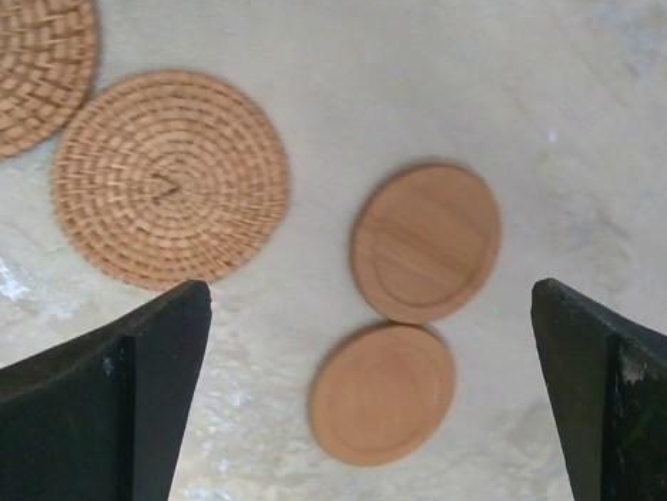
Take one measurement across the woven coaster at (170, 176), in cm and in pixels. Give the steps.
True size ≈ 9.9 cm
Edge pixels: (53, 198), (286, 158)
Apparent size = √((286 − 53)² + (198 − 158)²) = 236 px
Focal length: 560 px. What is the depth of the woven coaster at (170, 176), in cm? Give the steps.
Depth = focal length × true size ÷ apparent size = 560 × 9.9 ÷ 236 = 23.5 cm
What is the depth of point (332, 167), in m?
0.277
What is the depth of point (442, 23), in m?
0.278
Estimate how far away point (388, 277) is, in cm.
29.9
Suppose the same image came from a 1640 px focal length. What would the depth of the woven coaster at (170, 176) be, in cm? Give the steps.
Depth = focal length × true size ÷ apparent size = 1640 × 9.9 ÷ 236 = 68.8 cm
